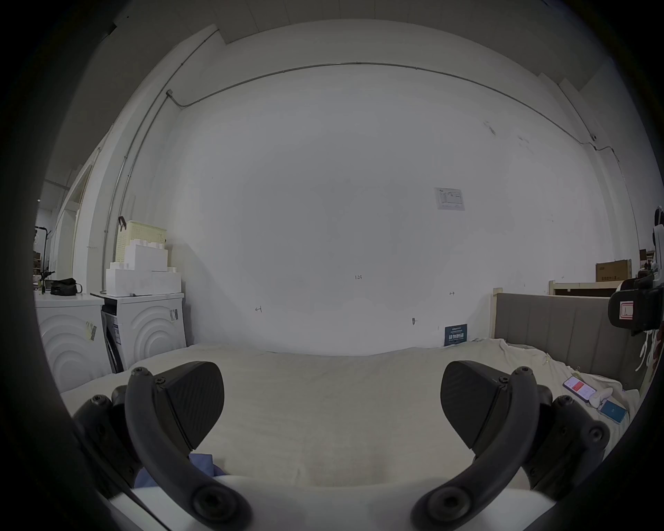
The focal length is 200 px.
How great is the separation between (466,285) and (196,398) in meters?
1.397

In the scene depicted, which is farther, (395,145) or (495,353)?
(395,145)

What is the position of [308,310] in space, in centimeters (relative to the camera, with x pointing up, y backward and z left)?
(-27.0, -116.4, 14.6)

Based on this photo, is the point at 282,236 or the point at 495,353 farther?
the point at 282,236

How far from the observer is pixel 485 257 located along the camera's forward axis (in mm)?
1091

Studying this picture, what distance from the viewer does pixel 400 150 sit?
119.7 centimetres

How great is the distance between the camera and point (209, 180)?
4.297ft

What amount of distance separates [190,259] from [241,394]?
45.83 inches

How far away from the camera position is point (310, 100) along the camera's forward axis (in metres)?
1.300

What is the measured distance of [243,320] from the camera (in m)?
1.195

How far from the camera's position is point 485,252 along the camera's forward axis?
1.093 m

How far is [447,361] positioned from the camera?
80.4 centimetres

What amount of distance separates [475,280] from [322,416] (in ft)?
3.974

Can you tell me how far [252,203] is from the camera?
4.111 feet

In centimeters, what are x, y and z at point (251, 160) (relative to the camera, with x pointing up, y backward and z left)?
(81.5, -128.6, 62.1)

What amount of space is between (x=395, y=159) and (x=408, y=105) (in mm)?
661

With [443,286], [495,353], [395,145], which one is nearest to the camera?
[495,353]

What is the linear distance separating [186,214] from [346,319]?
150.4cm

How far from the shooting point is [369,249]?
1165 mm

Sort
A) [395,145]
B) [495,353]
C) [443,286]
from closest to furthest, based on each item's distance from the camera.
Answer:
[495,353] < [443,286] < [395,145]

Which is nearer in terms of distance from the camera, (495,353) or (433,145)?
(495,353)

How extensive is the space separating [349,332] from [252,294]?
0.660 m

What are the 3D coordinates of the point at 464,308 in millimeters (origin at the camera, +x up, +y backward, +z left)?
(-276, -1083, -865)
